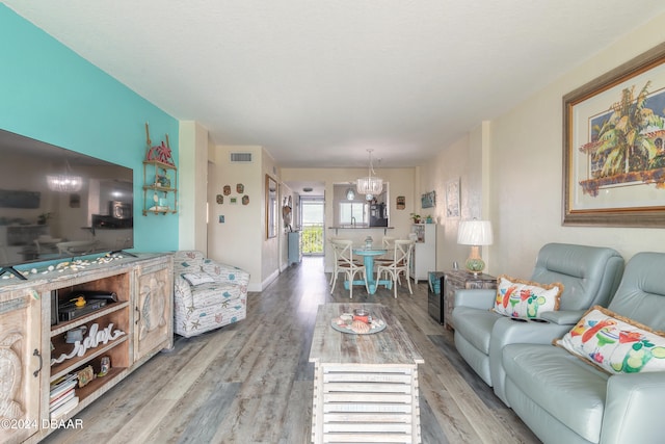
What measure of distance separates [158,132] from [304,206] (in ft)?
26.7

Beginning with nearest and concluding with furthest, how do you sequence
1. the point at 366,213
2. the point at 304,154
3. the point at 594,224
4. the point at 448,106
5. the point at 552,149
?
the point at 594,224, the point at 552,149, the point at 448,106, the point at 304,154, the point at 366,213

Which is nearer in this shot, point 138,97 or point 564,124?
point 564,124

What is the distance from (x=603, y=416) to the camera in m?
1.26

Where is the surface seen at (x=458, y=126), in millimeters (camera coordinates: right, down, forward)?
(1681, -1273, 4090)

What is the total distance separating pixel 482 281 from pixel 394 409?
76.4 inches

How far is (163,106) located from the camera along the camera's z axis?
3.43 meters

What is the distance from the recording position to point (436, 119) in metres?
3.79

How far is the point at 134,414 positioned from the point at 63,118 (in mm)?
2132

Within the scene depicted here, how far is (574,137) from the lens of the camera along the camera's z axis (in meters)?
2.55

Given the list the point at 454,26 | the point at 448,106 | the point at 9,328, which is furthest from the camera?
the point at 448,106

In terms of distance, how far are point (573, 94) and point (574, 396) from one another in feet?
7.80

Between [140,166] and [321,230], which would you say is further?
[321,230]

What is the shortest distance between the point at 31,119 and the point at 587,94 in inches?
158

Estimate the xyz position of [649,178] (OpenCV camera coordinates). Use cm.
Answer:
(202, -28, 195)

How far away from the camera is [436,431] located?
1.75 meters

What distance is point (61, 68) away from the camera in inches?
88.3

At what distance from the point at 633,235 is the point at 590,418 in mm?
1428

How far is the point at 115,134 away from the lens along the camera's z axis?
112 inches

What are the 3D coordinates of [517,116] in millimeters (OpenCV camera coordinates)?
(2015, -1140, 3336)

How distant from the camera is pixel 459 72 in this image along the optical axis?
103 inches

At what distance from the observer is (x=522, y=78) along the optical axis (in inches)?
108
